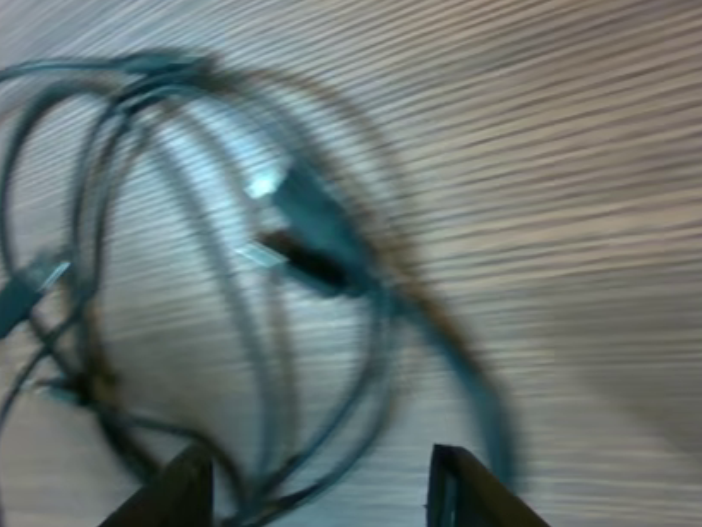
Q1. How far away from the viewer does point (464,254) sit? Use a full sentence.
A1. Along the camera's viewing axis, point (464,254) is 0.152 m out.

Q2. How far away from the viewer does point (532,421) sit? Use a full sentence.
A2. Along the camera's viewing axis, point (532,421) is 0.152 m out.

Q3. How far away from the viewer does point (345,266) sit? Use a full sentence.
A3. Along the camera's viewing axis, point (345,266) is 0.163 m out.

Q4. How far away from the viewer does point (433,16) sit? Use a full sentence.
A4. Along the camera's viewing axis, point (433,16) is 0.144 m out.

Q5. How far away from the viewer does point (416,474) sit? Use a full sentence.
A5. Along the camera's viewing axis, point (416,474) is 0.170 m out.

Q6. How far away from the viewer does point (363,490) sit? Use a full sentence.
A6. Along the camera's viewing axis, point (363,490) is 0.179 m out.

